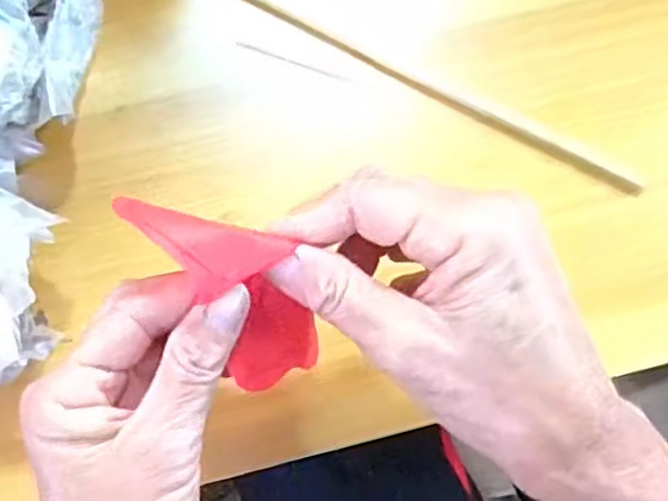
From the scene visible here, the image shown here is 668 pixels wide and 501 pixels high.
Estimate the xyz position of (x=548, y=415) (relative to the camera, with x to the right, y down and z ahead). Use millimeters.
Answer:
(60, 47, 215)

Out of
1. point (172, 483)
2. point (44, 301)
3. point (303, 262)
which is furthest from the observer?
point (44, 301)

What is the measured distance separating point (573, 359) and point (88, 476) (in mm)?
150

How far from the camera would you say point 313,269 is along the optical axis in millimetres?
236

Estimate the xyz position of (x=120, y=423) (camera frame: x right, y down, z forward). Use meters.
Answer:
(-0.068, 0.055, 0.224)

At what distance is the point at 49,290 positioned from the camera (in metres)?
0.313

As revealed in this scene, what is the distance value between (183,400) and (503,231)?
0.110m

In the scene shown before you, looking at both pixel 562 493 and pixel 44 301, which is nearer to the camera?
pixel 562 493

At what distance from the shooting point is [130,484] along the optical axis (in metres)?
0.213

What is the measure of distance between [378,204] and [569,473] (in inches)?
3.79

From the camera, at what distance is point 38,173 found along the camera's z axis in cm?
31.2

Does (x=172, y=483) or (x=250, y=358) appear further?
(x=250, y=358)

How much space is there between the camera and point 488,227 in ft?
0.721

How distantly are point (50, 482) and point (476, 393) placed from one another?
0.133 metres

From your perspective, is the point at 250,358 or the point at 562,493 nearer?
the point at 562,493

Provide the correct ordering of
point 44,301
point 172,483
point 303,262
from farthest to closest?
point 44,301
point 303,262
point 172,483

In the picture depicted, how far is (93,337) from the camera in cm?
22.7

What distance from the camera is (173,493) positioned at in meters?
0.216

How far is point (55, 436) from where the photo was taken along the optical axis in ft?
0.717

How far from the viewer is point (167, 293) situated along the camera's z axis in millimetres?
236

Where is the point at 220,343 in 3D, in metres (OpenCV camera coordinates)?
(-0.037, 0.031, 0.234)

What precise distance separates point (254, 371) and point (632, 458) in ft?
0.388

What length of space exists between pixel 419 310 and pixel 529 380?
0.037 m
